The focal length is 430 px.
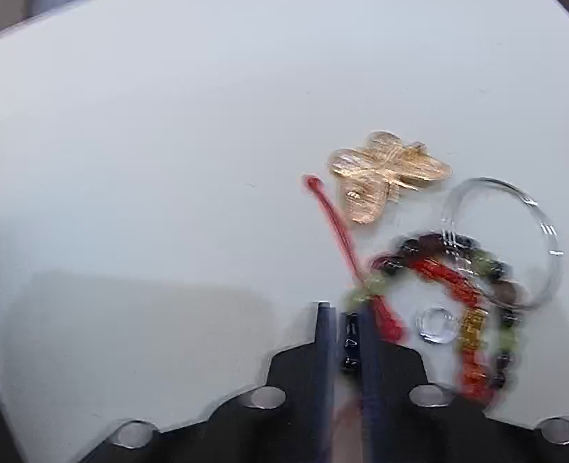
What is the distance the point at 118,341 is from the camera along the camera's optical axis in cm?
12.8

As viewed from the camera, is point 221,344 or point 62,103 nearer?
point 221,344

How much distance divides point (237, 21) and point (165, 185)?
0.09 m

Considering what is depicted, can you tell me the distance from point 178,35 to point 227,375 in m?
0.14

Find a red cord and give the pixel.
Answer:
(340, 226)

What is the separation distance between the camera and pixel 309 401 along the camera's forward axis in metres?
0.08

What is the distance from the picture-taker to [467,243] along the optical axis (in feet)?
0.47

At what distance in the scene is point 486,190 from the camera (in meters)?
0.15

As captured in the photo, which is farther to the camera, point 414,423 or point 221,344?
point 221,344

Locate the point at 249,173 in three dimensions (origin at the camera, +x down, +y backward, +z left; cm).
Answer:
(-2.0, -15.2, 1.3)

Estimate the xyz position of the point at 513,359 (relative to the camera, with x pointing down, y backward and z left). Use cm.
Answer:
(4.6, -12.9, -7.8)

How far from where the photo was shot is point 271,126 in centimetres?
15.9

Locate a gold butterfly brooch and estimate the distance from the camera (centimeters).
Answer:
(382, 173), 15.1 centimeters

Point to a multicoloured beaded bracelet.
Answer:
(501, 272)

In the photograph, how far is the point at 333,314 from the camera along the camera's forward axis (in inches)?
4.86

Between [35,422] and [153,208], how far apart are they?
0.284ft

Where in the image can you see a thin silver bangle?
[538,213]

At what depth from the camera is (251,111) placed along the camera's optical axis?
0.530ft

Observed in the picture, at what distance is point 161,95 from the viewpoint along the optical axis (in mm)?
163

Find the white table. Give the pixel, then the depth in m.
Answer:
[166, 143], 0.155 m

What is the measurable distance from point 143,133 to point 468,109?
0.441ft

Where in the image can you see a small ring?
[437, 323]

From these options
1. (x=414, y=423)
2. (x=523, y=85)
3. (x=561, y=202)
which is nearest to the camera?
(x=414, y=423)
